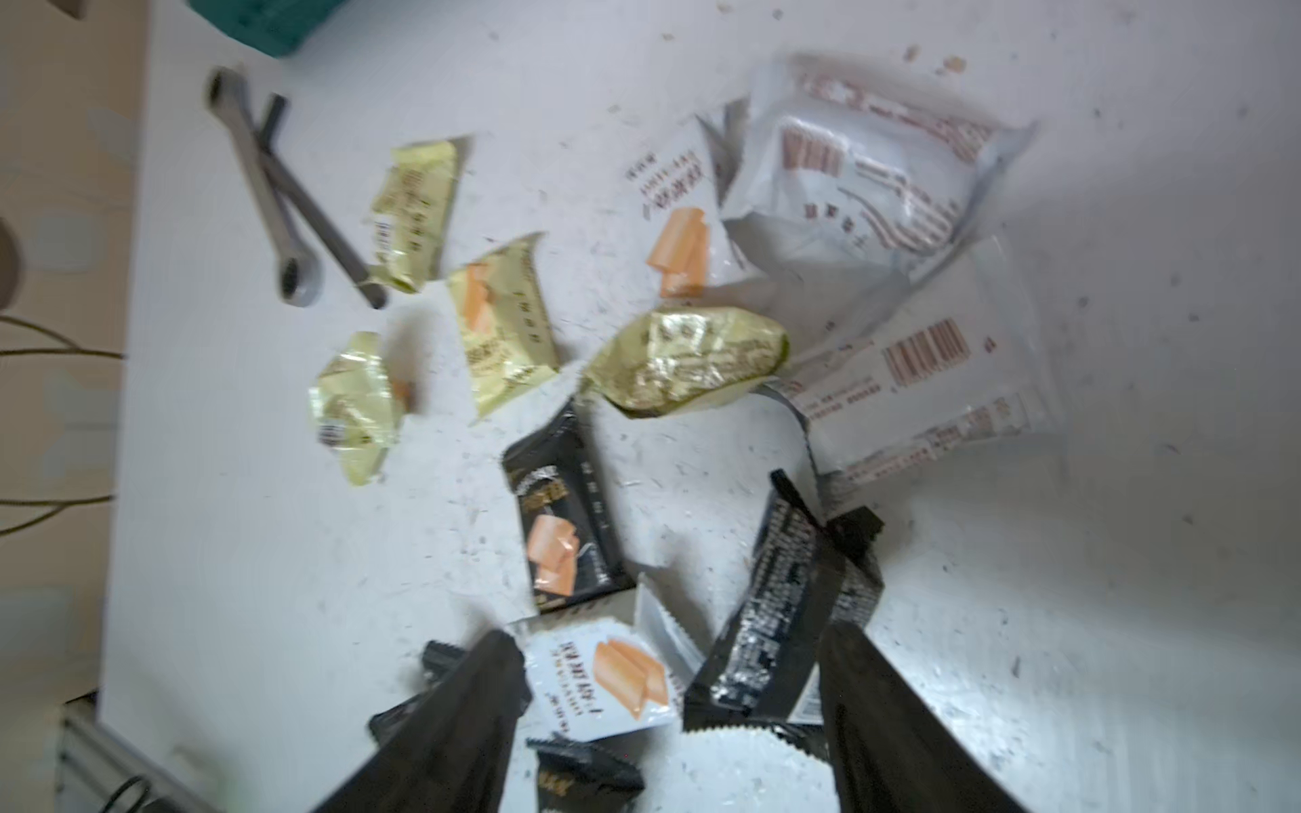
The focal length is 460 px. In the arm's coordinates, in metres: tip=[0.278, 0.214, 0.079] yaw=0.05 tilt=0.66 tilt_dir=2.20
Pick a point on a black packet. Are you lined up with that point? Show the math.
Black packet: at (788, 605)
Where the gripper would land if it went straight down: (748, 560)
Offset right in the picture ≈ 0.018 m
Offset up in the picture ≈ -0.004 m
Picture right, in the arm's axes = (cos(yaw), sin(yaw)) = (cos(0.05), sin(0.05)) = (0.999, 0.050)
Picture up, in the arm's axes = (-sin(yaw), cos(yaw)) = (-0.050, 0.999)
Move = offset right · picture right + offset up · picture up = 0.018 · (0.999, 0.050) + (-0.004) · (-0.050, 0.999) = (0.018, -0.003) m
Goal = tip + move = (0.278, 0.214) + (0.018, -0.003) = (0.296, 0.211) m
Distance to move = √(0.018² + (-0.003)²) = 0.018 m
Lined up (within 0.02 m)? 0.018 < 0.02, so yes
